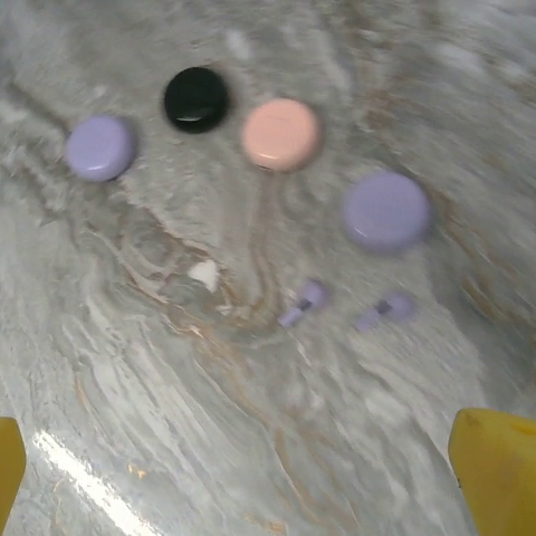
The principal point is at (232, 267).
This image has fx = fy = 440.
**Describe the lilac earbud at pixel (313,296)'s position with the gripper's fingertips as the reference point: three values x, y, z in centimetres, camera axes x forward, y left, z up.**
(16.7, -4.7, 1.8)

